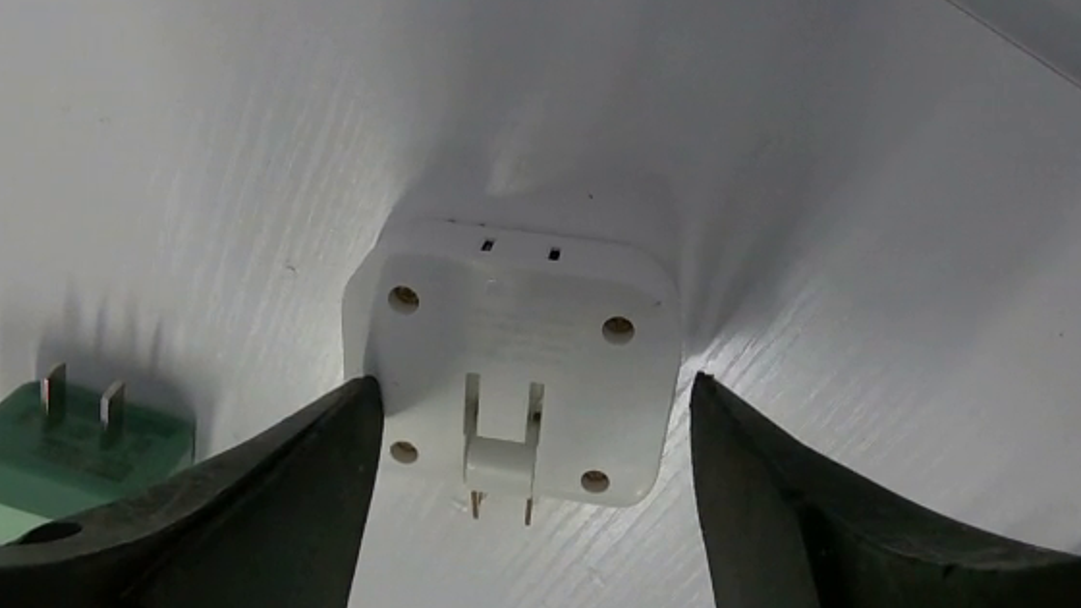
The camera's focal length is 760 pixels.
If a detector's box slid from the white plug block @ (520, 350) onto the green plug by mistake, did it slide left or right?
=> Left.
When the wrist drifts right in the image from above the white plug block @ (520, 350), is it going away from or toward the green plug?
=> Away from.
